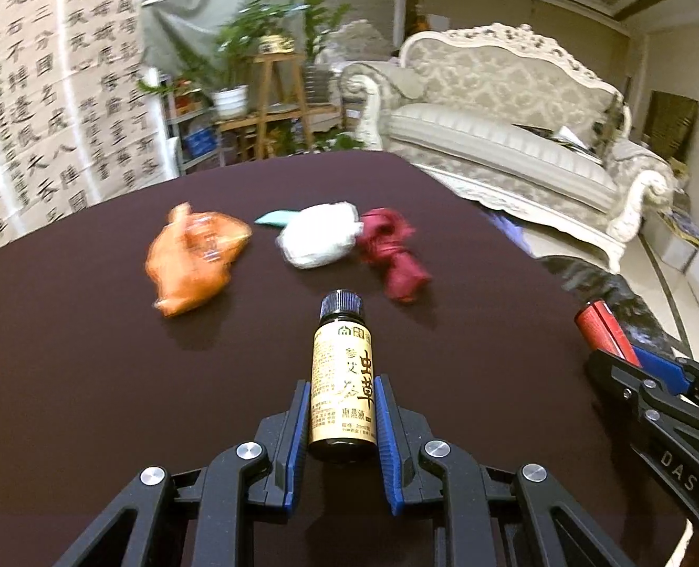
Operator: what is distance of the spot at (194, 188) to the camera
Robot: 31.9 cm
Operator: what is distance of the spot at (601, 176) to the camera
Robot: 113.3 cm
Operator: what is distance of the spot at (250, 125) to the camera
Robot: 128.1 cm
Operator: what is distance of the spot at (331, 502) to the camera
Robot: 10.6 cm
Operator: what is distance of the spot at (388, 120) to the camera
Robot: 153.7 cm
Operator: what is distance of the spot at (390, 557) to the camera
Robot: 8.8 cm
